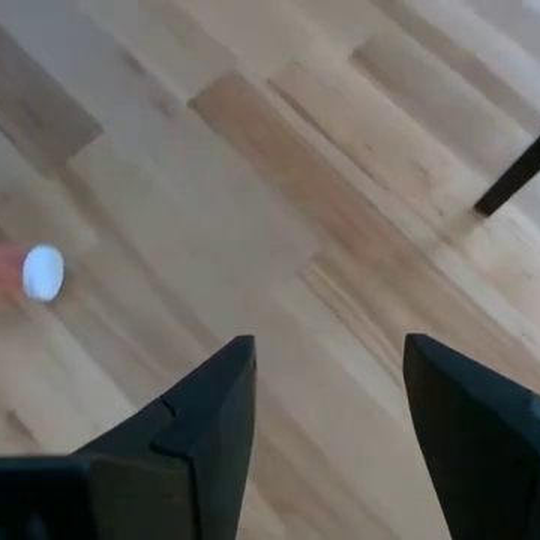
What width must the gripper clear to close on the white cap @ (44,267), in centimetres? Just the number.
1.9
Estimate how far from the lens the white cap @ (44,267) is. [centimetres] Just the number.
24.1
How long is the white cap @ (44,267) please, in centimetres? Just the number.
2.8
